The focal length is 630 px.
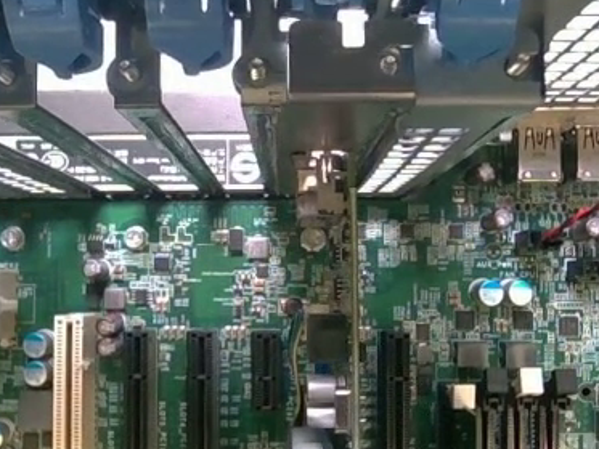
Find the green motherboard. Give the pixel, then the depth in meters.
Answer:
(190, 279), 0.208 meters

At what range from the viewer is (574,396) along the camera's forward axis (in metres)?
0.206

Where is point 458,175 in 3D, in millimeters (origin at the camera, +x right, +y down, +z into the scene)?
(52, -16, 212)

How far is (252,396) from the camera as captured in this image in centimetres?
19.9

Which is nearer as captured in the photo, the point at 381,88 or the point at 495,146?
the point at 381,88

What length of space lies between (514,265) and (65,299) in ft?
0.490

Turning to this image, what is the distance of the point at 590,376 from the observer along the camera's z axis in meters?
0.207

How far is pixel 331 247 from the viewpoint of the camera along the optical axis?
0.689ft

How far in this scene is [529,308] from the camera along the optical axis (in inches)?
8.23

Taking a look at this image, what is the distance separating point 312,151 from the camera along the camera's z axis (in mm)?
137

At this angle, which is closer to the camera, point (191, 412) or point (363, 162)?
point (363, 162)

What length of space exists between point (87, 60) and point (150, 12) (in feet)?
0.047

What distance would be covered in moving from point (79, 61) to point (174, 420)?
14.1 cm

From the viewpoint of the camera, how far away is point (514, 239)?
8.30 inches

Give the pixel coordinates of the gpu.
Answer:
[352,343]

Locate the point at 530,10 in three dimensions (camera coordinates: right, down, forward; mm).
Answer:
(37, -34, 103)

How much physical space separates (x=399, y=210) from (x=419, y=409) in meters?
0.066

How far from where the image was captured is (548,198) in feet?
0.695
